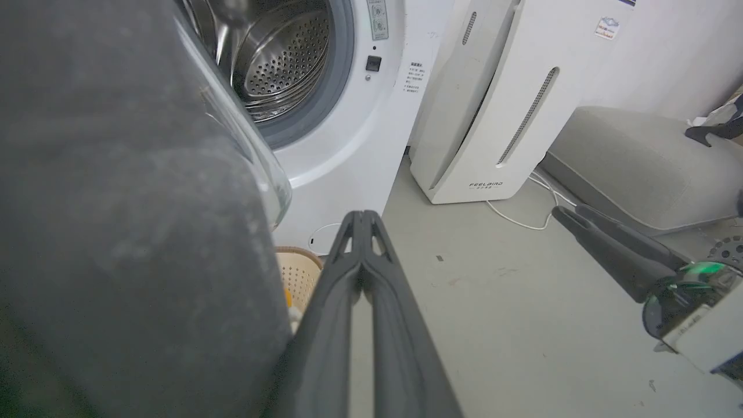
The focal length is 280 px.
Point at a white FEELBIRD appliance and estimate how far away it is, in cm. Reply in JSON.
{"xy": [535, 44], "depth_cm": 64.9}
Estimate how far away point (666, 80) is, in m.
1.21
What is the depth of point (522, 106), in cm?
76.1
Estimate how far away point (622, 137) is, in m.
0.99
